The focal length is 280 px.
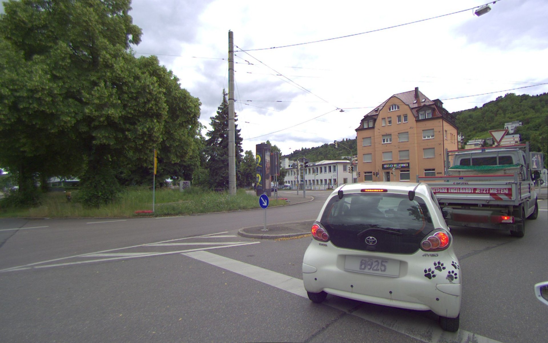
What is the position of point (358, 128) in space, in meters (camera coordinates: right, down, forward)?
(16.84, -8.89, 57.27)

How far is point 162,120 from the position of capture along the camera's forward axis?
59.4ft

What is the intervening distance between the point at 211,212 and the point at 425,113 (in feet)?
155

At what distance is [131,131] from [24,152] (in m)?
9.63

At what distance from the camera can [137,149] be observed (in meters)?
16.3

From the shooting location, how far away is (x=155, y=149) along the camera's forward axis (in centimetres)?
1779

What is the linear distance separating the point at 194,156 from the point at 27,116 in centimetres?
2450

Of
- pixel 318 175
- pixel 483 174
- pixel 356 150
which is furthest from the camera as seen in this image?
pixel 318 175

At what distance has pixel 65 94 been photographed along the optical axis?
1501 cm

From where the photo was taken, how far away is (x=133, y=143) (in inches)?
628

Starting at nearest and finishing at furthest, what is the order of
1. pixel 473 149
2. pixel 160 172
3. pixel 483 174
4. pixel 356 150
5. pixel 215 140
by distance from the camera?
pixel 483 174
pixel 473 149
pixel 215 140
pixel 160 172
pixel 356 150

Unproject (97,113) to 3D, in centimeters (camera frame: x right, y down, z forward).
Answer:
(-883, -288, 1391)

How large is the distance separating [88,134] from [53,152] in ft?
29.6

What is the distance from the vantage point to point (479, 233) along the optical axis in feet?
23.0

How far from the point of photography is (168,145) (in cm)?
1881

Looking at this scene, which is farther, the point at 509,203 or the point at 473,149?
the point at 473,149

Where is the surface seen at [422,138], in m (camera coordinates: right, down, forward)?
(25.73, -5.92, 49.37)

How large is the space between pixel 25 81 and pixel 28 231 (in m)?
7.26

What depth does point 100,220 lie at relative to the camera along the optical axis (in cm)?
1185

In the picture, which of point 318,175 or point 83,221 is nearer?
point 83,221

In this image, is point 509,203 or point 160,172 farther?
point 160,172

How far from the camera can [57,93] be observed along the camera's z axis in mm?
14344

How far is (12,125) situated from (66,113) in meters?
4.16
